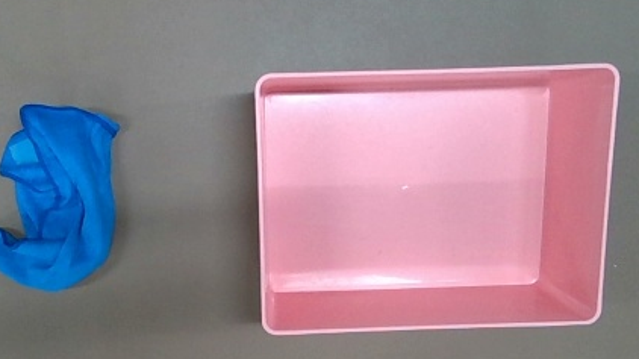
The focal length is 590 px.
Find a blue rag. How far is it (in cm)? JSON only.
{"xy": [56, 217], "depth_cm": 61.9}
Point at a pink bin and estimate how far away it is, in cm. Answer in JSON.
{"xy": [579, 202], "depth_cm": 56.9}
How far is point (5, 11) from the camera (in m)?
0.603
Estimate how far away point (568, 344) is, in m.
0.662
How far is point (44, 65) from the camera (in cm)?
61.4
